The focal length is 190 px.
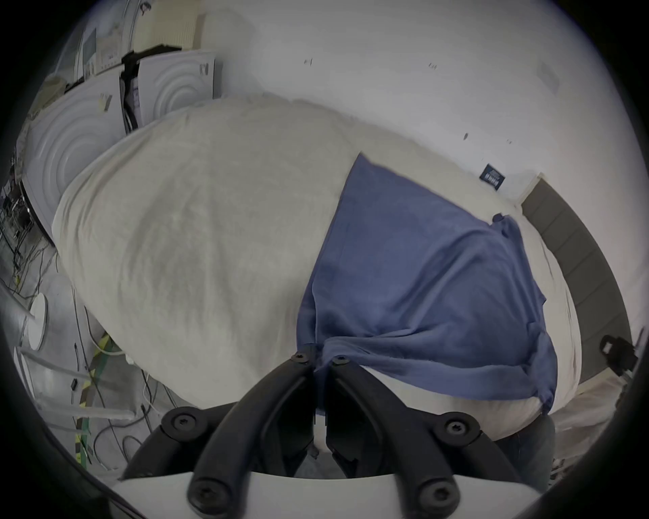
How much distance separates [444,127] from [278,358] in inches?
49.06

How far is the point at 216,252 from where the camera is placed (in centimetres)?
19.5

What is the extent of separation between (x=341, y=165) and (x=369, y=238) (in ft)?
0.638

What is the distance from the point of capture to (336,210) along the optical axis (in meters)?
0.273

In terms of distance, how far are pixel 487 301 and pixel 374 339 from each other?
0.804 ft

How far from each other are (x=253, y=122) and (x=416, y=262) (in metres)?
0.564

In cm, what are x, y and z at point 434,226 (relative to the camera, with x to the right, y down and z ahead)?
(19.8, -6.1, 30.9)

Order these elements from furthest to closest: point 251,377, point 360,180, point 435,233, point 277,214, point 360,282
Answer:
point 360,180, point 435,233, point 277,214, point 360,282, point 251,377

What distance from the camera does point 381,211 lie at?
29.7cm

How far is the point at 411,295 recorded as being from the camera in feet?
0.714

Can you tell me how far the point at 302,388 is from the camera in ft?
0.232

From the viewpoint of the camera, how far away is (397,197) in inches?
13.09

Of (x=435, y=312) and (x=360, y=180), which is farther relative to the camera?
(x=360, y=180)

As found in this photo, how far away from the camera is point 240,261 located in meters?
0.196

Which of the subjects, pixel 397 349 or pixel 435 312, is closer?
pixel 397 349

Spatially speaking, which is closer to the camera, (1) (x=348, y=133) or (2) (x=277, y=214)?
(2) (x=277, y=214)

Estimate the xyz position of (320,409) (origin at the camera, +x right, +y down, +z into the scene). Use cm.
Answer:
(-0.2, 8.1, 8.5)

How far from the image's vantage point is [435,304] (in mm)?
219

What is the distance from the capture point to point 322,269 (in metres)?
0.212

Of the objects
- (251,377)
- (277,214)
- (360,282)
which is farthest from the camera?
(277,214)

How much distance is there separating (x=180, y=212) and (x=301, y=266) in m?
0.190

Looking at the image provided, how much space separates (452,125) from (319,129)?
846mm

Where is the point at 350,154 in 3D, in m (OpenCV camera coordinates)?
(0.061, -0.250, 0.407)
